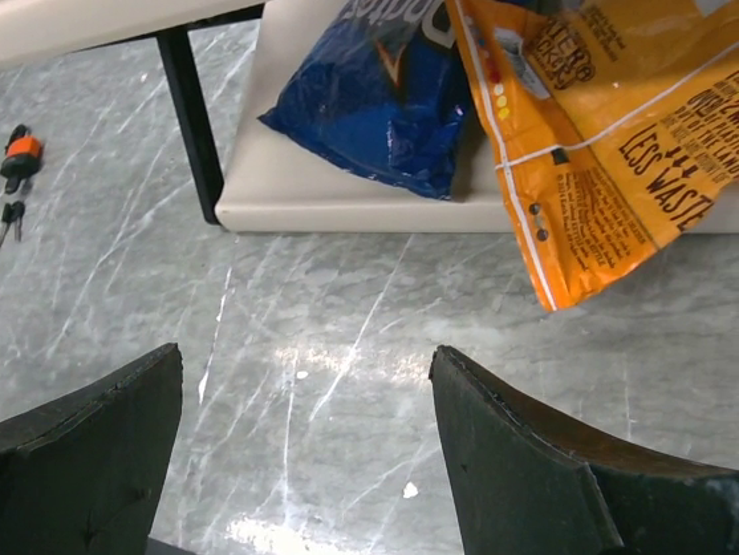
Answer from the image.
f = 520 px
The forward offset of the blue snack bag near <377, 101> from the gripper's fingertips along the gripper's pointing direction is 21 cm.
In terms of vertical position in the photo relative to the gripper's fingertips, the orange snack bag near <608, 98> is further up.
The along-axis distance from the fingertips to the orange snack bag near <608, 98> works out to 17 cm.
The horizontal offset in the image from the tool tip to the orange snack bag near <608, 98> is 15 cm to the right.
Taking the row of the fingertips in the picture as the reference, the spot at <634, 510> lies below it.
